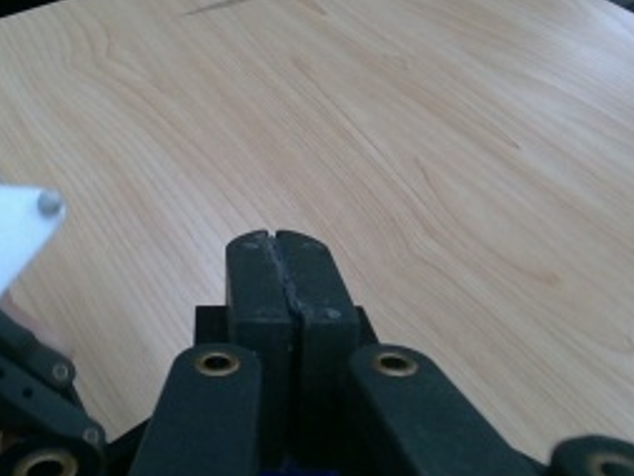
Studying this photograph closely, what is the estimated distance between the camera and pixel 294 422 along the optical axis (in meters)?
0.082

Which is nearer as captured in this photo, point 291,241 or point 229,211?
point 291,241

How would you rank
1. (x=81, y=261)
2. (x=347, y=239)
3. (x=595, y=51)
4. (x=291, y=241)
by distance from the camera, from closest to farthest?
(x=291, y=241) < (x=81, y=261) < (x=347, y=239) < (x=595, y=51)

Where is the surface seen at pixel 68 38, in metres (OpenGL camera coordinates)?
(-0.177, 0.144, -0.369)

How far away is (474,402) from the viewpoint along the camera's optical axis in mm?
233

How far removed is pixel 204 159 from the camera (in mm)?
307

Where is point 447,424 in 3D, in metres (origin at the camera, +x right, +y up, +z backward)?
(0.014, -0.021, -0.064)

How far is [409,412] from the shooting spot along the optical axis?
0.214 feet

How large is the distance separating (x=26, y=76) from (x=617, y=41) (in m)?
0.405

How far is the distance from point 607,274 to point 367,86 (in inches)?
6.88

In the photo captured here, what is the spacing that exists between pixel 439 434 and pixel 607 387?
0.214 meters

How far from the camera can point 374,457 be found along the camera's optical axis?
0.066 metres

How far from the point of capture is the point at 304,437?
0.266 ft

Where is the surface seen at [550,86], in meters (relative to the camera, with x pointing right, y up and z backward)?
(0.145, 0.096, -0.376)

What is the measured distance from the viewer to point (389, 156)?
0.321 metres

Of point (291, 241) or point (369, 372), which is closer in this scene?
point (369, 372)

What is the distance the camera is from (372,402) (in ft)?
0.221

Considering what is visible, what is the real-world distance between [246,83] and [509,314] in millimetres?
210

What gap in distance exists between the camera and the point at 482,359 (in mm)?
246

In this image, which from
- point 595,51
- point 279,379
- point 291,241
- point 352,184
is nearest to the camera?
point 279,379

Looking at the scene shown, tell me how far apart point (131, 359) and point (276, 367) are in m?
0.167

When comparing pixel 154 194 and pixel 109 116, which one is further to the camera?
pixel 109 116

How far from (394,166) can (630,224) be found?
0.394ft
